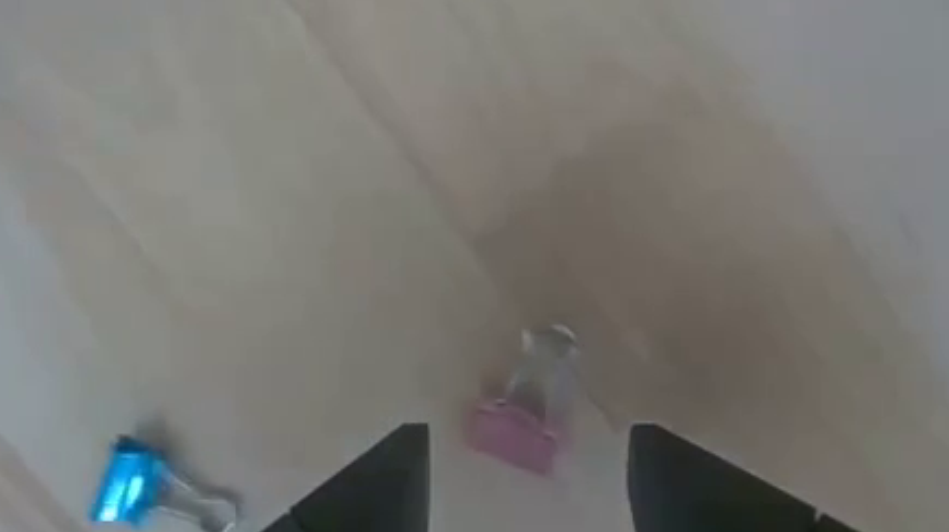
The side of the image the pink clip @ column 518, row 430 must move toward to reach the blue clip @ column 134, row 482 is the left.
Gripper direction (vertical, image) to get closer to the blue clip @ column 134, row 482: down.
